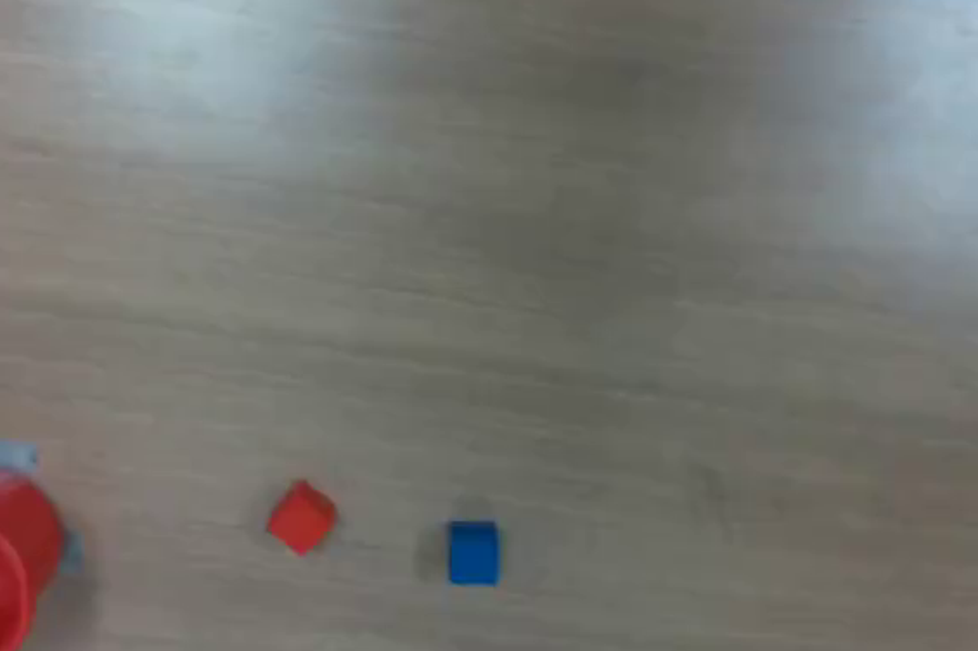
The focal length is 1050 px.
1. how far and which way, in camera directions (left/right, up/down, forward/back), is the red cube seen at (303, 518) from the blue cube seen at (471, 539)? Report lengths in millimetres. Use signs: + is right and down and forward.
(-88, -12, -6)
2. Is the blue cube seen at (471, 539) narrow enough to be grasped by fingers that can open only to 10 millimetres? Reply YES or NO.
NO.
